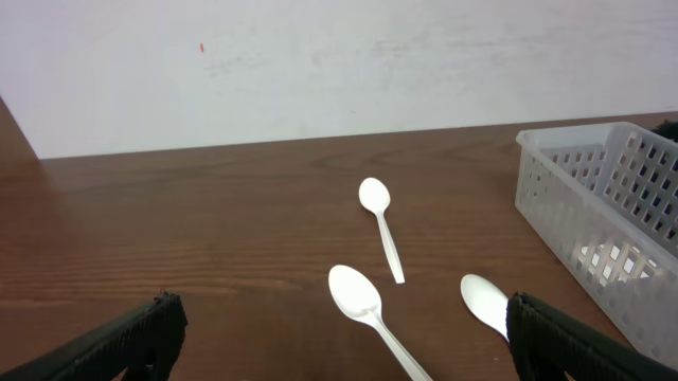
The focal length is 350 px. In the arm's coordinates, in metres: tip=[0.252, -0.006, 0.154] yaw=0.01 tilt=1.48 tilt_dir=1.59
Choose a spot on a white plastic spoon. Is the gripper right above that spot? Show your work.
White plastic spoon: at (485, 301)
Spot straight below the gripper: below the image
Error right in the image ≈ 0.112 m
Error up in the image ≈ 0.134 m
Image right, in the arm's axes = (cos(yaw), sin(yaw)) = (cos(0.01), sin(0.01)) = (1.000, 0.010)
Image up, in the arm's axes = (-sin(yaw), cos(yaw)) = (-0.010, 1.000)
Move = error right · image right + error up · image up = 0.112 · (1.000, 0.010) + 0.134 · (-0.010, 1.000) = (0.111, 0.135) m
Target = tip + move = (0.252, -0.006) + (0.111, 0.135) = (0.363, 0.129) m
Distance to move = √(0.111² + 0.135²) = 0.175 m
Lined up (within 0.02 m)? 0.175 ≥ 0.02, so no
